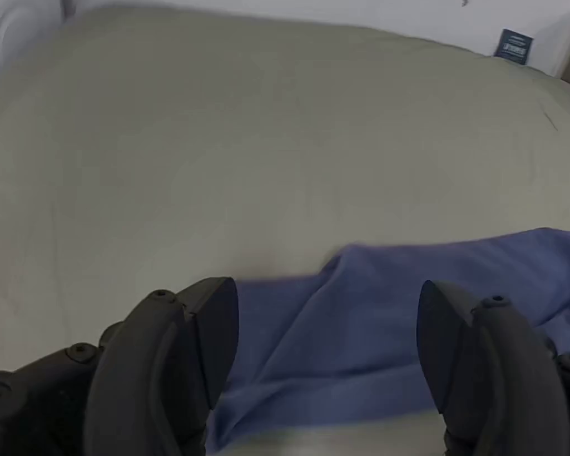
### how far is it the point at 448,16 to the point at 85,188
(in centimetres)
It comes to 126.4 centimetres.

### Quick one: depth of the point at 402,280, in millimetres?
It's 319 millimetres away.

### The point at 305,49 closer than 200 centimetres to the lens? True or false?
True

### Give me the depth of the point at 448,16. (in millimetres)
Depth: 888 millimetres.

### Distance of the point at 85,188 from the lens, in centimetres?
37.5 centimetres from the camera.

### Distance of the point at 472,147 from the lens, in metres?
About 0.494 metres from the camera.

